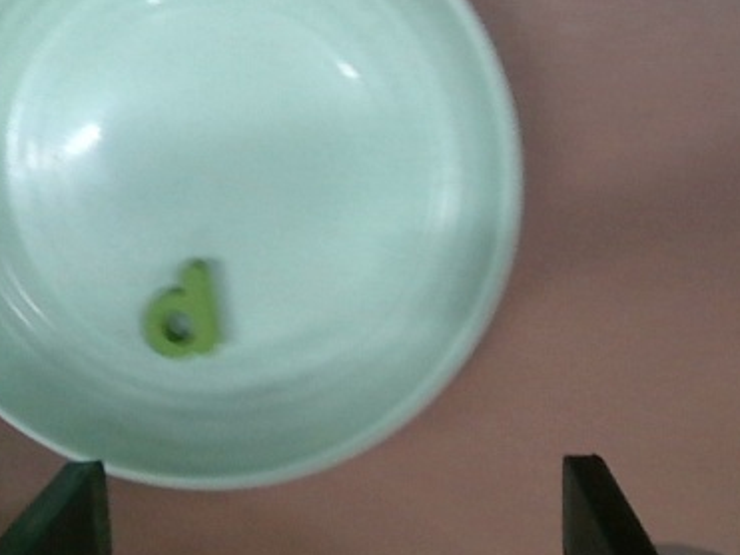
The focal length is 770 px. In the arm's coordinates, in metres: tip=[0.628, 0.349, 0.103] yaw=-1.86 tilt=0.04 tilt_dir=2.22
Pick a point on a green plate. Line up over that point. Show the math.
Green plate: at (196, 164)
Going straight down, the gripper lands at: (361, 319)
Offset right in the image: about -0.055 m
Offset up in the image: about 0.054 m
Image right, in the arm's axes = (cos(yaw), sin(yaw)) = (cos(-1.86), sin(-1.86)) = (-0.285, -0.958)
Image up, in the arm's axes = (-sin(yaw), cos(yaw)) = (0.958, -0.285)
Move = offset right * image right + offset up * image up = -0.055 * (-0.285, -0.958) + 0.054 * (0.958, -0.285) = (0.067, 0.037) m
Target = tip + move = (0.628, 0.349) + (0.067, 0.037) = (0.695, 0.386) m
Distance to move = sqrt(0.067^2 + 0.037^2) = 0.077 m
Lined up before moving (within 0.02 m)? 0.077 >= 0.02, so no
